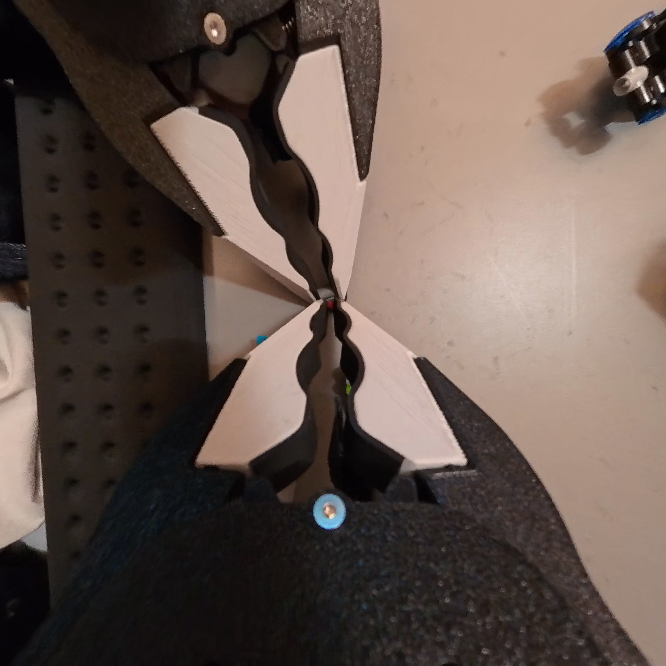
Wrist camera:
How far back from the lens is pixel [507, 60]?
=> 6.0 inches
How far back from the lens is pixel [414, 359]?
=> 3.7 inches
How far back from the lens is pixel [639, 1]?
=> 5.7 inches
How far back from the lens is pixel [627, 168]?
=> 5.9 inches
How far back from the lens is pixel [103, 324]?
=> 6.1 inches
How far back from the lens is pixel [361, 49]?
=> 3.4 inches
what's the real distance pixel [414, 359] to pixel [103, 324]
=> 6.6 inches
How far is pixel [236, 37] from me, looking through this camera?
=> 3.4 inches
